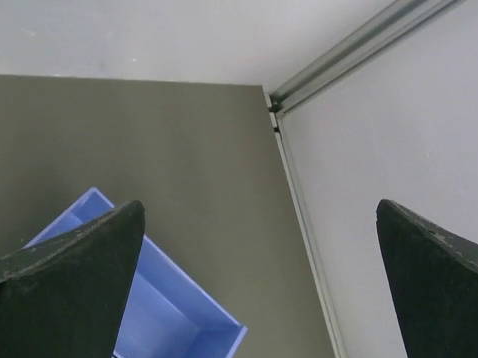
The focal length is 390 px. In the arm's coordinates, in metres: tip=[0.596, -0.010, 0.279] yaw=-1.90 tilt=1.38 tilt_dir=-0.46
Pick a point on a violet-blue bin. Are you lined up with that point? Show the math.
Violet-blue bin: pixel (179, 341)
Going straight down, the gripper lands at: (102, 286)
Gap right in the picture ≈ 0.076 m
Gap up in the picture ≈ -0.042 m
Picture right, in the arm's axes = (cos(yaw), sin(yaw)) = (cos(-1.90), sin(-1.90)) = (-0.323, -0.946)
Picture up, in the arm's axes = (-sin(yaw), cos(yaw)) = (0.946, -0.323)
Move = gap right × picture right + gap up × picture up = 0.076 × (-0.323, -0.946) + (-0.042) × (0.946, -0.323) = (-0.064, -0.058) m
Target = tip + move = (0.596, -0.010) + (-0.064, -0.058) = (0.532, -0.068) m
Length of the move = √((-0.064)² + (-0.058)²) = 0.086 m
Lined up (within 0.02 m)? 0.086 ≥ 0.02, so no
